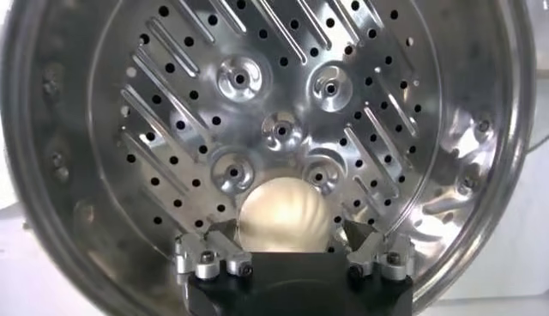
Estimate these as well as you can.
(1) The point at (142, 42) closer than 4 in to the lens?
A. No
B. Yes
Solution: A. No
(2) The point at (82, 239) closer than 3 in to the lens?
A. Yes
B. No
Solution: B. No
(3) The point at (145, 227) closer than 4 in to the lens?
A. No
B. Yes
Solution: A. No
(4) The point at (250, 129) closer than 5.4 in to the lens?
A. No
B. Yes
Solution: A. No
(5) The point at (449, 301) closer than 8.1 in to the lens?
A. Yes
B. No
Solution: B. No
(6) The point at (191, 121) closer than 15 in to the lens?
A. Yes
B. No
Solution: A. Yes
